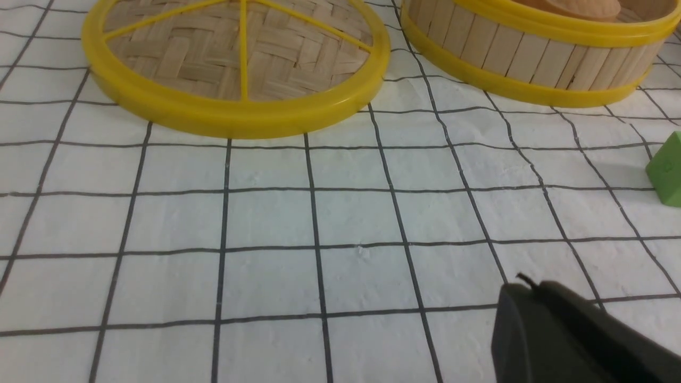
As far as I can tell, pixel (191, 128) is 0.290 m from the camera.
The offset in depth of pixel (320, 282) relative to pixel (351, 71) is -0.098 m.
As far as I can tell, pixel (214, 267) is 0.231 m from the camera.
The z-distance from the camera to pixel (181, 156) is 0.278 m.
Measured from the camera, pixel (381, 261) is 0.247 m away.
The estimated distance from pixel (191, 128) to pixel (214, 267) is 0.100 m.
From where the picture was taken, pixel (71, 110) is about 0.293 m away.
